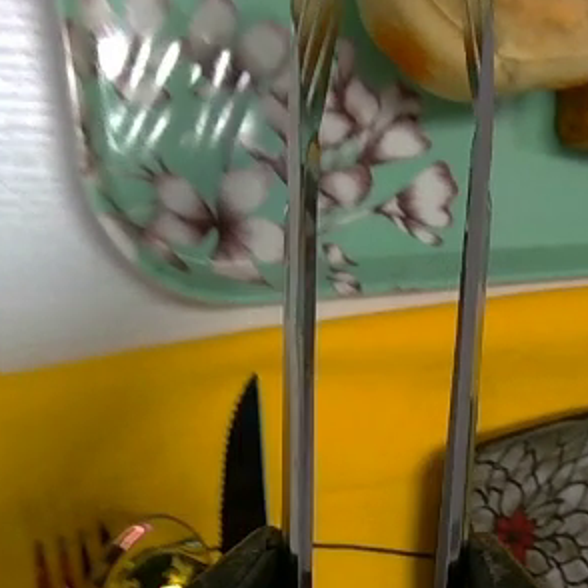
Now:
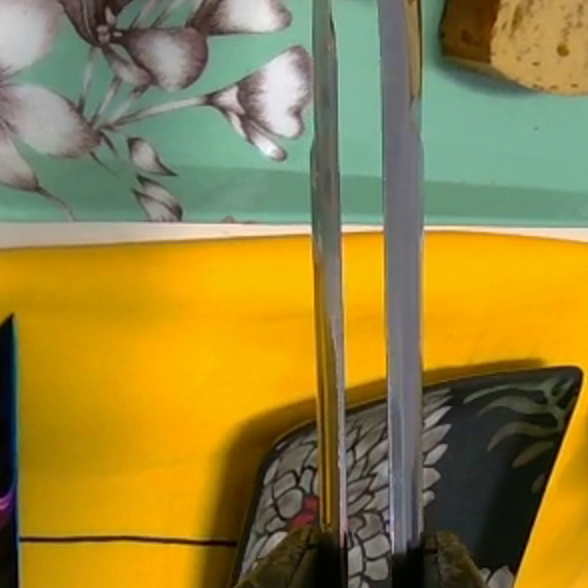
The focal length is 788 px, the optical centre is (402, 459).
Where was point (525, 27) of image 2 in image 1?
out of view
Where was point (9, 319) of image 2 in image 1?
[253, 378]
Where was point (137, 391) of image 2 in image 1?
[345, 427]
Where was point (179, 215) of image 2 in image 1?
[359, 289]
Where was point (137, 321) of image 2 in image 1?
[340, 373]
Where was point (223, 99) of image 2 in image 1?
[386, 207]
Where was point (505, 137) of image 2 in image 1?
out of view
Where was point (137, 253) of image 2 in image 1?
[335, 323]
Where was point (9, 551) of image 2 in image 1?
hidden
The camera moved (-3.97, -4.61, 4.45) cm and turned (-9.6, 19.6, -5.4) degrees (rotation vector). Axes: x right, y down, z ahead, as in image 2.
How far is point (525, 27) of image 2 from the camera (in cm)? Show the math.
Match in image 1: out of view, so can't triangulate
Depth by eye ≈ 23.6 cm
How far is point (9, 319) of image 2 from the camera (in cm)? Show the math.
Match in image 1: (253, 378)
Lens distortion: small
Without the rotation = (253, 378) rotated by (9.6, -19.6, 5.4) degrees = (-53, 188)
Disparity in y = 188 - 319 = -131 px
Pixels from centre = 188 - 459 = -271 px
Depth = (focal length × move down - pixels from centre × move ahead) / disparity = (788 × (-4.61) - (-271) × 4.45) / (-131) = (-3632.68 - (-1205.95)) / (-131) = -2426.73 / (-131) = 18.5 cm
